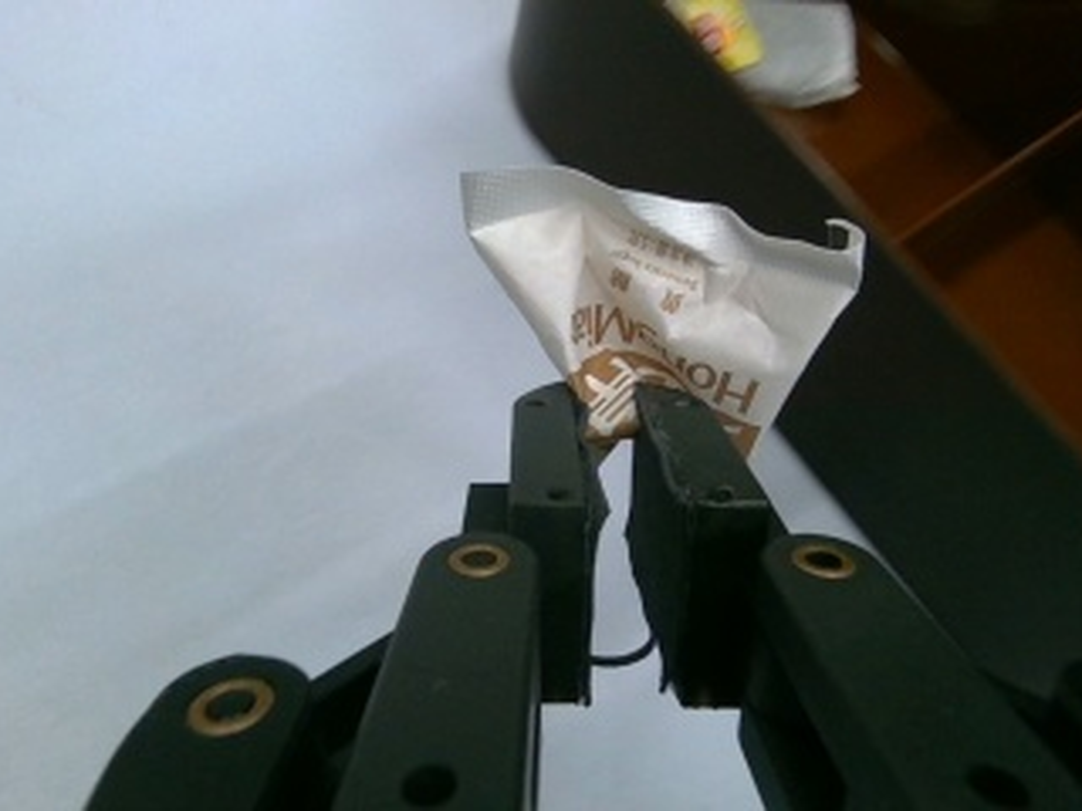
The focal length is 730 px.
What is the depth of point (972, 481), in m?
0.135
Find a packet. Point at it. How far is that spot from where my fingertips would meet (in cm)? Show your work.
Where the fingertips would meet: pixel (607, 447), depth ≈ 11.2 cm
Packet: pixel (674, 299), depth ≈ 10.1 cm
Ahead = object depth − fingertip depth = 10.1 − 11.2 = -1.1 cm
Right of the fingertips ≈ 0.8 cm
Down from the fingertips ≈ -2.1 cm
Straight-line distance = √(ahead² + right² + down²) = √((-1.1)² + 0.8² + (-2.1)²) = 2.5 cm
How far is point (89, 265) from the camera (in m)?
0.165
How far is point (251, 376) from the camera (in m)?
0.162
